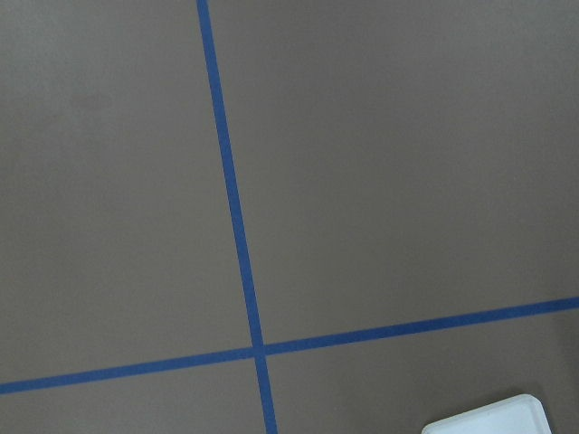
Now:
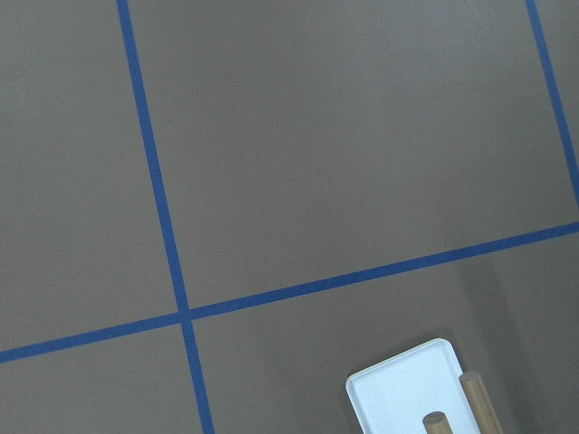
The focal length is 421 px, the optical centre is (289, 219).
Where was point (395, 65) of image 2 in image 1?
[498, 92]
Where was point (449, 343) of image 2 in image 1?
[538, 400]
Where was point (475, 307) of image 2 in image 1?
[570, 364]
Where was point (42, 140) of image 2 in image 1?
[123, 165]
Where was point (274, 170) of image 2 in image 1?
[357, 204]
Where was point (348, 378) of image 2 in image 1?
[425, 427]
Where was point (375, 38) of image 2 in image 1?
[477, 60]
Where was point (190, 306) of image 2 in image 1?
[264, 342]
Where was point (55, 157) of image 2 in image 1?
[136, 183]
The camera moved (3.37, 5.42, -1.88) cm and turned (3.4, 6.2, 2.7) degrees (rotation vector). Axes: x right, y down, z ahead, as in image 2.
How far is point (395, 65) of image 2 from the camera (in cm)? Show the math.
In image 1: (498, 92)
Lens distortion: small
Corrected for the turn = (498, 92) rotated by (-3.4, -6.2, -2.7) degrees = (436, 116)
Disparity in y = 116 - 65 = 51 px
Pixels from centre = 116 - 219 = -103 px
Depth = (focal length · move down - pixels from centre · move ahead) / disparity = (421 · 5.42 - (-103) · (-1.88)) / 51 = (2281.82 - 193.64) / 51 = 2088.18 / 51 = 40.9 cm
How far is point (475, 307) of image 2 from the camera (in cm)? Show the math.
In image 1: (570, 364)
Lens distortion: small
Corrected for the turn = (570, 364) rotated by (-3.4, -6.2, -2.7) degrees = (520, 370)
Disparity in y = 370 - 307 = 63 px
Pixels from centre = 370 - 219 = 151 px
Depth = (focal length · move down - pixels from centre · move ahead) / disparity = (421 · 5.42 - 151 · (-1.88)) / 63 = (2281.82 - (-283.88)) / 63 = 2565.7 / 63 = 40.7 cm
